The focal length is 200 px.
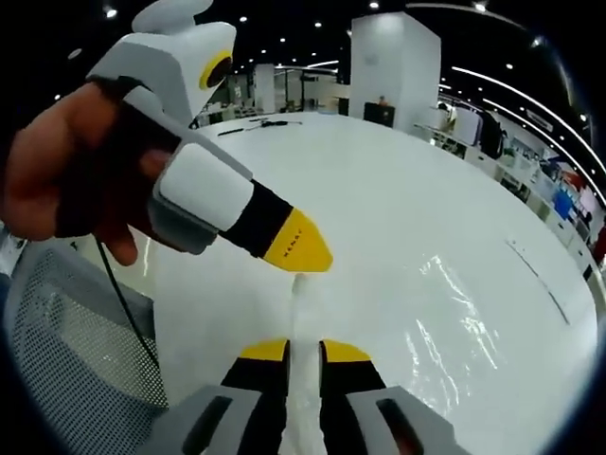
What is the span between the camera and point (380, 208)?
1.023 feet

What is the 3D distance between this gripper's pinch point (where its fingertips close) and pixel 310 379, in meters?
0.056

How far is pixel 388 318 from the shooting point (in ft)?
0.560

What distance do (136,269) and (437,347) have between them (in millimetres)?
369

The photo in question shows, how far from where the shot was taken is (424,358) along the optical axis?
13.4 centimetres

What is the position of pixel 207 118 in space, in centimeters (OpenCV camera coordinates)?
(-196.5, -246.9, 317.6)

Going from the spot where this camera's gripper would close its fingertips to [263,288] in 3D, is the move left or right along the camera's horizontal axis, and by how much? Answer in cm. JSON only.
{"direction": "left", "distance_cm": 5.2}

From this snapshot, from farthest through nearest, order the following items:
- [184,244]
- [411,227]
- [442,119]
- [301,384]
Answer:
[442,119] → [411,227] → [301,384] → [184,244]

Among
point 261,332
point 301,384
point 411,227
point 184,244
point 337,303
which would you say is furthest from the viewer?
point 411,227

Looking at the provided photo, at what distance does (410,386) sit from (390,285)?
0.110m

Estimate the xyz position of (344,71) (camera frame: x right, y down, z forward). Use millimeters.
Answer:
(507, -2133, 1838)

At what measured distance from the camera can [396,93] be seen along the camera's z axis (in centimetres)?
155.4

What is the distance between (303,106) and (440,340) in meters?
5.075

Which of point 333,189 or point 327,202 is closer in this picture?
point 327,202

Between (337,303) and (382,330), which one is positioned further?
(337,303)

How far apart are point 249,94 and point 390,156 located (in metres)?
4.602

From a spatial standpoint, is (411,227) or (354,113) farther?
(354,113)

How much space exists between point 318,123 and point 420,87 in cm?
182.4

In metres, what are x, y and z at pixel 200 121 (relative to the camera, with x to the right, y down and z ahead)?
(-2.124, -2.396, 3.157)

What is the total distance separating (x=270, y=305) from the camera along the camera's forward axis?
181mm

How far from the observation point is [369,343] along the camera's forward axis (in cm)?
15.2

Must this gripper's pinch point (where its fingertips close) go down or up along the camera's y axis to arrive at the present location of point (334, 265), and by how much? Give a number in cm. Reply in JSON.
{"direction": "up", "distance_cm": 2.6}

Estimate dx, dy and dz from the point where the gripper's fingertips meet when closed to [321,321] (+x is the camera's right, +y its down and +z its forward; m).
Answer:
(0.004, 0.019, 0.042)

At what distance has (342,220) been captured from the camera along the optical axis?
0.283 m

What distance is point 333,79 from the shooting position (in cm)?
344.2

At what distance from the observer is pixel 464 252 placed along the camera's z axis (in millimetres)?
236

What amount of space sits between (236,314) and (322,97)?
5.002 meters
